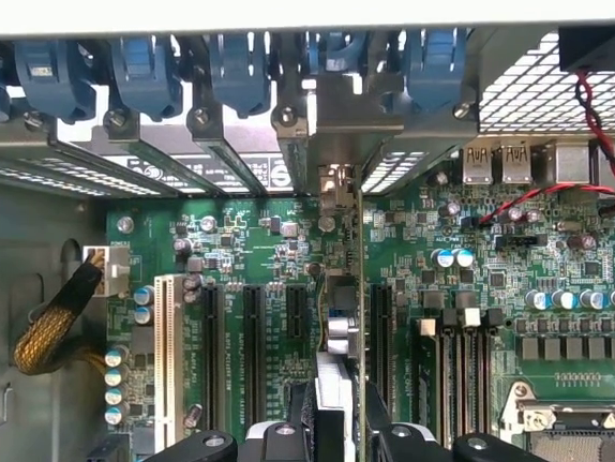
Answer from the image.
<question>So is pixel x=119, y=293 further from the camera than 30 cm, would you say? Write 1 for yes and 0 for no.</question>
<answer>0</answer>
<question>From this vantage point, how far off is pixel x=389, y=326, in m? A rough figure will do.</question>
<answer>Its depth is about 0.20 m.</answer>
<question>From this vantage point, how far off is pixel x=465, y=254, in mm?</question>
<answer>199 mm from the camera.</answer>
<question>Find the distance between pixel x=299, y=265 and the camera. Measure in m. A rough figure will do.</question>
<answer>0.21 m or so.</answer>
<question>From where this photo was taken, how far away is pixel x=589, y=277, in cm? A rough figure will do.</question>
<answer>Pixel x=589, y=277 sits about 21 cm away.</answer>
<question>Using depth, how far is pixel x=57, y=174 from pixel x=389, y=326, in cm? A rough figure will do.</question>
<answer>Roughly 15 cm.</answer>
